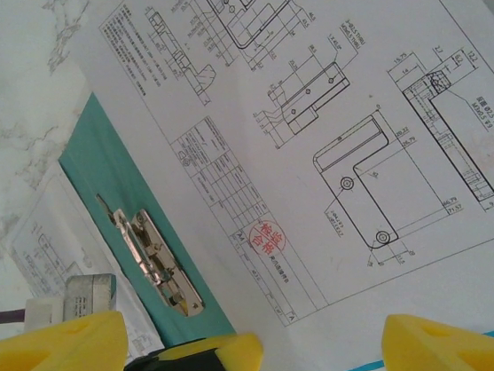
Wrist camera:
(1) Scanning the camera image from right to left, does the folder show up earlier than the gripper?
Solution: No
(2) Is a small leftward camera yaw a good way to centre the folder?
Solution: Yes
